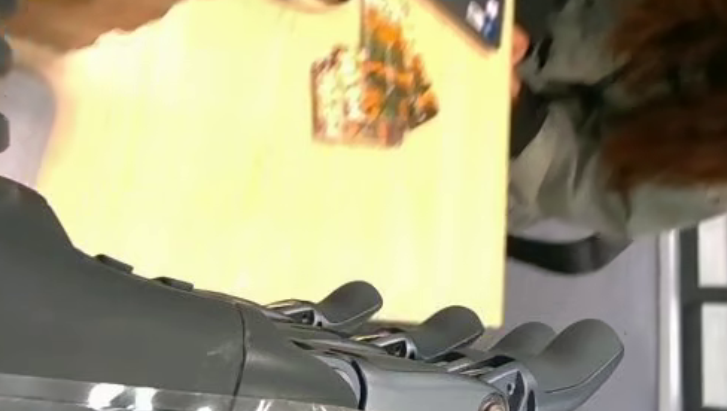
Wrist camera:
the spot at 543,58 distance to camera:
0.89 m
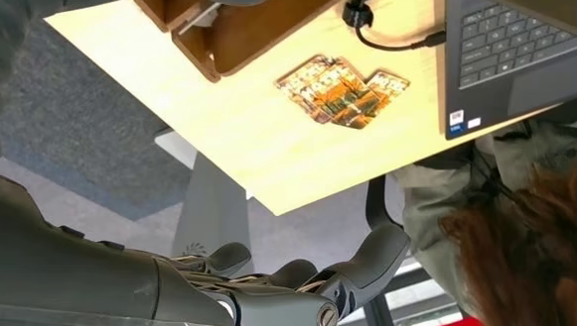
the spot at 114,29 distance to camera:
0.35 m
